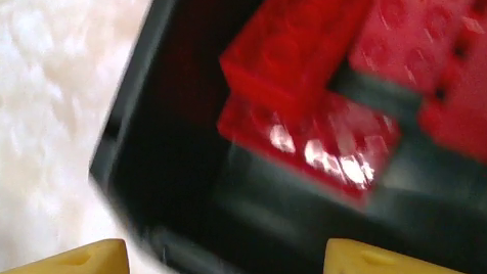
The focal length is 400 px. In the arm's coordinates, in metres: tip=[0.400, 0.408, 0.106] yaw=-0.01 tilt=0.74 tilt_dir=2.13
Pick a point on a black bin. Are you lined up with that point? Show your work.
Black bin: at (158, 93)
Where the gripper would land if it went straight down: (317, 219)
Gap right in the image ≈ -0.037 m
Gap up in the image ≈ 0.047 m
Image right, in the arm's axes = (cos(yaw), sin(yaw)) = (cos(-0.01), sin(-0.01)) = (1.000, -0.010)
Image up, in the arm's axes = (-sin(yaw), cos(yaw)) = (0.010, 1.000)
Move = gap right × image right + gap up × image up = -0.037 × (1.000, -0.010) + 0.047 × (0.010, 1.000) = (-0.037, 0.047) m
New position = tip + move = (0.400, 0.408) + (-0.037, 0.047) = (0.363, 0.455) m
Distance to move = √((-0.037)² + 0.047²) = 0.060 m
Lined up (within 0.02 m)? 0.060 ≥ 0.02, so no
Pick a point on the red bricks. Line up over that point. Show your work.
Red bricks: at (301, 37)
Where the gripper would land if it went straight down: (317, 219)
Gap right in the image ≈ 0.004 m
Gap up in the image ≈ 0.070 m
Image right, in the arm's axes = (cos(yaw), sin(yaw)) = (cos(-0.01), sin(-0.01)) = (1.000, -0.010)
Image up, in the arm's axes = (-sin(yaw), cos(yaw)) = (0.010, 1.000)
Move = gap right × image right + gap up × image up = 0.004 × (1.000, -0.010) + 0.070 × (0.010, 1.000) = (0.005, 0.070) m
New position = tip + move = (0.400, 0.408) + (0.005, 0.070) = (0.405, 0.478) m
Distance to move = √(0.005² + 0.070²) = 0.070 m
Lined up before the move (within 0.02 m)? 0.070 ≥ 0.02, so no
